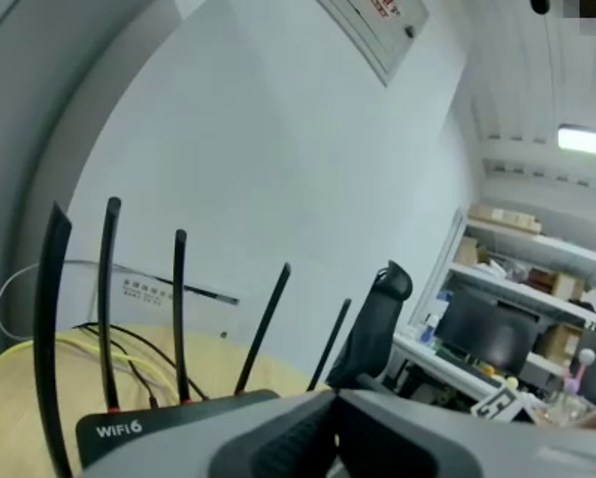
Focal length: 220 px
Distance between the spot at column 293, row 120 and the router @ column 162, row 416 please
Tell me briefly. About 58.8 cm apart.
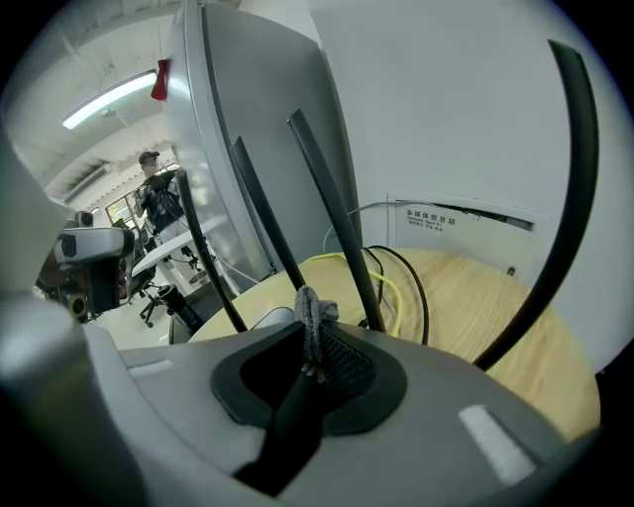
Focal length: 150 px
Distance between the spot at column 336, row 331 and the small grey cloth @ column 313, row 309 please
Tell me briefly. About 2.4 cm apart.
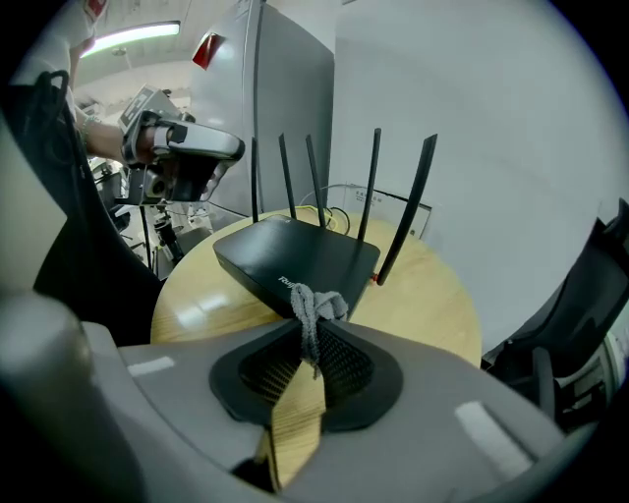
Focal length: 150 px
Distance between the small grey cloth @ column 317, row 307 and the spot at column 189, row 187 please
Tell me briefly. About 19.7 cm apart.
